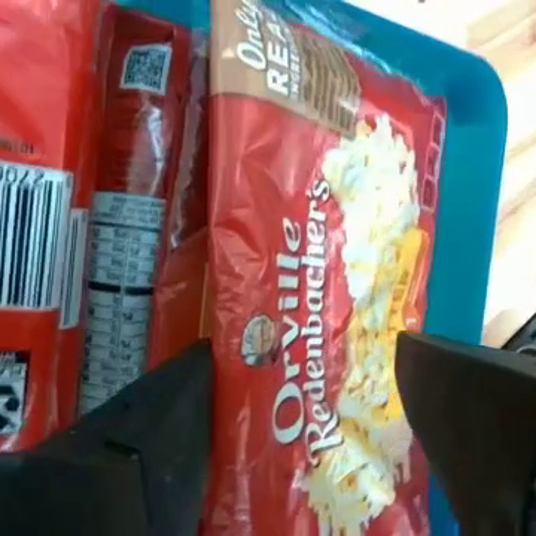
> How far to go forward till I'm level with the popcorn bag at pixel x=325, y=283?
7 mm.
